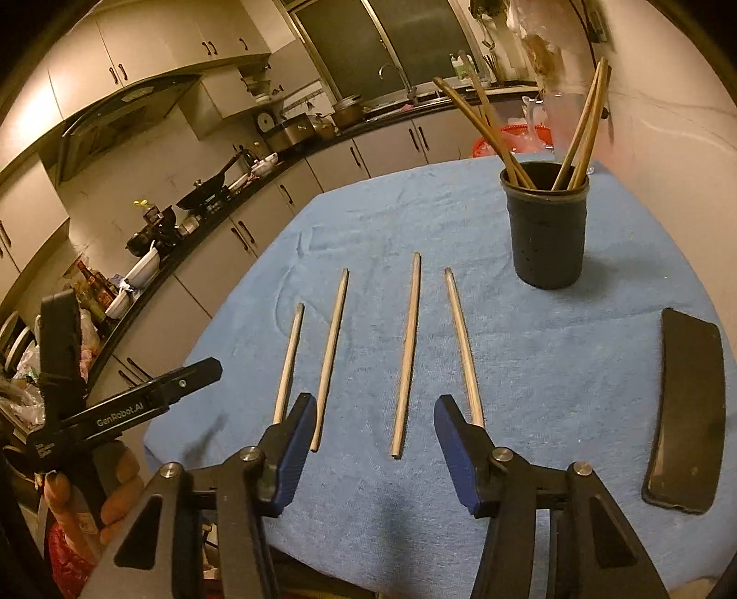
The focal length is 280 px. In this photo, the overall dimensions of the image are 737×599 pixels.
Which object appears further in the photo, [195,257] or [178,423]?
[195,257]

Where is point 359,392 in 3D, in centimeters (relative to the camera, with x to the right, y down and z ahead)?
(-1.1, 5.6, 23.4)

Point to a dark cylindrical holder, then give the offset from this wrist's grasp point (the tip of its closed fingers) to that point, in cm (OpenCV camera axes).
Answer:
(547, 226), offset (13.7, -11.5, 5.4)

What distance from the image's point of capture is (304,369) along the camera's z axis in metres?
0.276

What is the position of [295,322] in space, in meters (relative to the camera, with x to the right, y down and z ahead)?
(-0.094, -0.004, 0.334)

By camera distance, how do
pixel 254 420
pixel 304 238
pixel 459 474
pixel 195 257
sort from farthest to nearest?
pixel 195 257 → pixel 304 238 → pixel 254 420 → pixel 459 474

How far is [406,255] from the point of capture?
34.6cm

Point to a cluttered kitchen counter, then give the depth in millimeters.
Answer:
(203, 203), 1202 millimeters

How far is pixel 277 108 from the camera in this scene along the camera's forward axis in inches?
66.27

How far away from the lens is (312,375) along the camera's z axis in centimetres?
26.7

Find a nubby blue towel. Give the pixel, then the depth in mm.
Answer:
(530,369), 187 mm

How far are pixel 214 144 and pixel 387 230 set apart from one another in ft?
6.141

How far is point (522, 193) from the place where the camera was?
0.178m

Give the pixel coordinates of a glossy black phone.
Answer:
(687, 410)

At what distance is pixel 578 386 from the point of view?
0.160 m

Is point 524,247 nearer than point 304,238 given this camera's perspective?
Yes

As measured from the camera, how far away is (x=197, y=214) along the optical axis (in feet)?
3.638

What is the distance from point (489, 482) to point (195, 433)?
0.328 meters

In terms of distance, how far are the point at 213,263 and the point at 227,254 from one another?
0.290 ft

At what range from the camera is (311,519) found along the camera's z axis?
16.7 cm

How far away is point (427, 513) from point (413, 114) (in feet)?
5.247
